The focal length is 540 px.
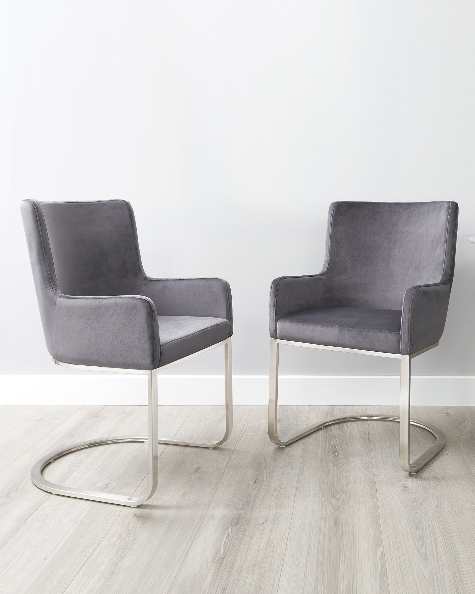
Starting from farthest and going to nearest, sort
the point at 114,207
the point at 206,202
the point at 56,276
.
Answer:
the point at 206,202, the point at 114,207, the point at 56,276

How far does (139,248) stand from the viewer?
252 cm

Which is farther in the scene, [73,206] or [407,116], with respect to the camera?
[407,116]

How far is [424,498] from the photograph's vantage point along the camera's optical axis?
1598mm

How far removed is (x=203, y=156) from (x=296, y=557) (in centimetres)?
177

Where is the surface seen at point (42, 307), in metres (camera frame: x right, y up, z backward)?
(-0.62, -0.03, -1.71)

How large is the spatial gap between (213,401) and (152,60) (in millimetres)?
1614

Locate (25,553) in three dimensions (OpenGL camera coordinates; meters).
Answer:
(-0.53, -0.64, -1.33)

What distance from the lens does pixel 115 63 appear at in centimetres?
247

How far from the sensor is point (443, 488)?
1.66m

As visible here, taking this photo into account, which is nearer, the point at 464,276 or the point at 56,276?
the point at 56,276

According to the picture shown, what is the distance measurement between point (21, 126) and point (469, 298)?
7.33 feet

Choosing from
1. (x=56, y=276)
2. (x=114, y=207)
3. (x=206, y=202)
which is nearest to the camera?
(x=56, y=276)

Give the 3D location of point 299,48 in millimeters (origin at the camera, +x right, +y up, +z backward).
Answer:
(279, 1114, -2398)

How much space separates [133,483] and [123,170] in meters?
1.44

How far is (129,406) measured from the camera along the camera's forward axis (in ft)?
8.39

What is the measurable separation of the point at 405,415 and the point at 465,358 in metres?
0.91

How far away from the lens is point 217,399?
2574 millimetres

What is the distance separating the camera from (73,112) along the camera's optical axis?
2.51 metres

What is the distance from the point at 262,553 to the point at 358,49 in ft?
6.82

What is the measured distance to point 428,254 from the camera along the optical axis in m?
2.09

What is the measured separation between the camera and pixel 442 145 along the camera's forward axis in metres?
2.37
